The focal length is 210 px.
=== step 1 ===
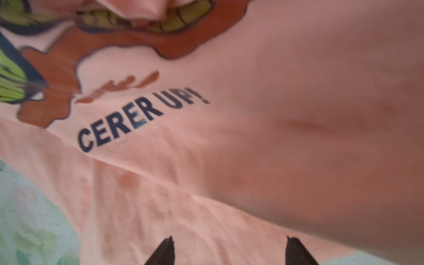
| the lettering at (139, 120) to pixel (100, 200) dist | 80 mm |
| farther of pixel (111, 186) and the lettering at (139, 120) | Pixel (111, 186) |
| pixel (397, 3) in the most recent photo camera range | 81 mm |
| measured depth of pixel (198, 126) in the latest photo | 126 mm |
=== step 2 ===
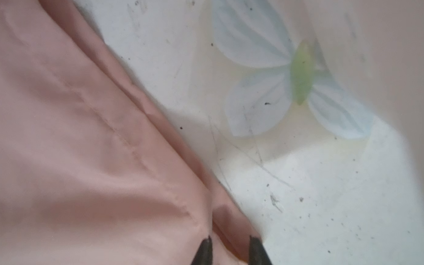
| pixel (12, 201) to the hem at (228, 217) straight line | 126 mm |
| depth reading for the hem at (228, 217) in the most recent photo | 132 mm |
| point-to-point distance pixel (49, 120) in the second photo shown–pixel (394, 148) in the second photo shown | 198 mm |
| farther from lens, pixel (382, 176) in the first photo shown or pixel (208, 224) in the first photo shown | Pixel (208, 224) in the first photo shown |
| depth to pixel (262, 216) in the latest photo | 131 mm |
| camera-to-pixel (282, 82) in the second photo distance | 115 mm |
